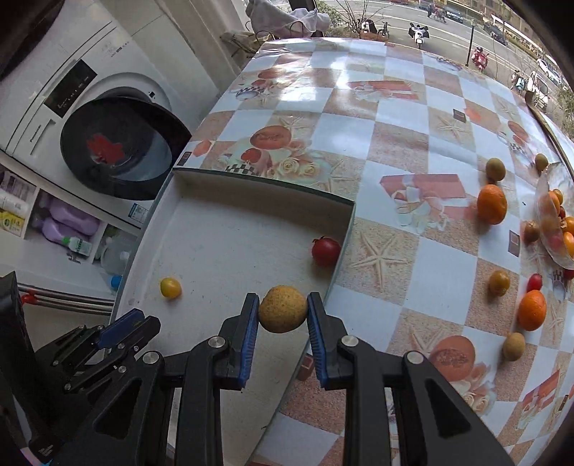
Which lies at the greater depth: the spot at pixel (223, 69) or the spot at pixel (344, 212)?
Answer: The more distant is the spot at pixel (223, 69).
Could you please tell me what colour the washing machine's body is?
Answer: The washing machine's body is white.
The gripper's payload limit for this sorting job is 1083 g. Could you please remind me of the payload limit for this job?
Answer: 1083 g
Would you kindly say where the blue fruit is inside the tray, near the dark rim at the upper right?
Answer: That fruit is red, not blue.
In three-dimensional space, how far apart are the spot at pixel (335, 142) and the rough tan round fruit @ (282, 313) in centimeters?
Answer: About 19.1 centimetres.
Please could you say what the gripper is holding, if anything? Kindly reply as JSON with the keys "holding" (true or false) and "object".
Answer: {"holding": true, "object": "brown round fruit"}
Give me the range from the camera to the spot at pixel (113, 231). (in centimeters)
Answer: It's about 77.4 centimetres away.
Depth estimate for the rough tan round fruit @ (282, 313), please. (in centimeters)
Answer: Approximately 10.5 centimetres.
